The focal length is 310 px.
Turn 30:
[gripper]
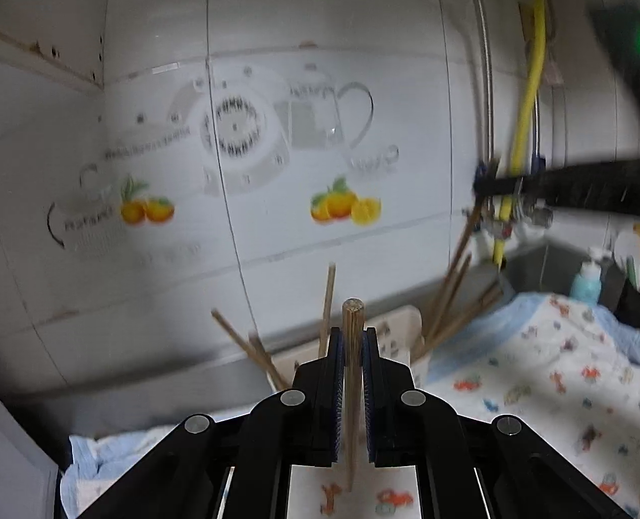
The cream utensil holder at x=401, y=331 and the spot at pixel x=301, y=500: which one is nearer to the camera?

The spot at pixel x=301, y=500

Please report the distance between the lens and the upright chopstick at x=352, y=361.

About 11.8 centimeters

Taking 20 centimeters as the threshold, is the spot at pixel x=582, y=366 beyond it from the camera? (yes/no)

Yes

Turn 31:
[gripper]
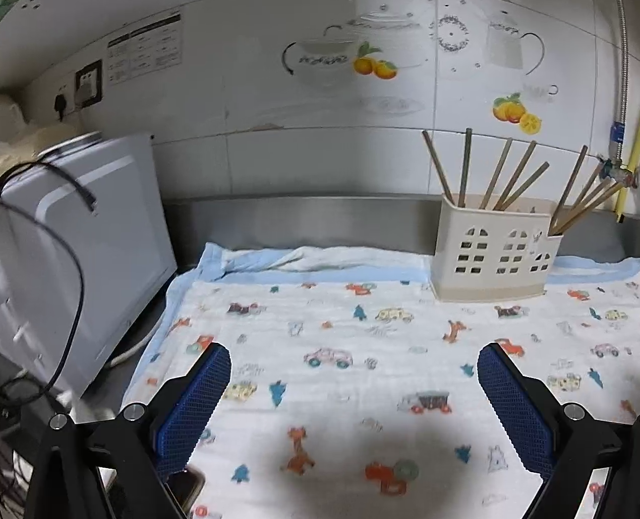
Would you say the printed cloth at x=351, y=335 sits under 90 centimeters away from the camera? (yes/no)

Yes

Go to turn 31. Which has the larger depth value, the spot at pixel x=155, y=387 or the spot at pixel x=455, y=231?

The spot at pixel x=455, y=231

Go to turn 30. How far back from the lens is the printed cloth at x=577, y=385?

About 32.9 centimeters

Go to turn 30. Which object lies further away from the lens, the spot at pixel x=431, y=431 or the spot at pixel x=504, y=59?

The spot at pixel x=504, y=59

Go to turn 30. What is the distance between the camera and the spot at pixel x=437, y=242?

About 47.0 centimeters

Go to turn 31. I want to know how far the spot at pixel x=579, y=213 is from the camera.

About 31.9 centimeters

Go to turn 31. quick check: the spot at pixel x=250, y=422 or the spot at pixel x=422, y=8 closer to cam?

The spot at pixel x=250, y=422

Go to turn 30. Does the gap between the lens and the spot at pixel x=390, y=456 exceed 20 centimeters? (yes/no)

No

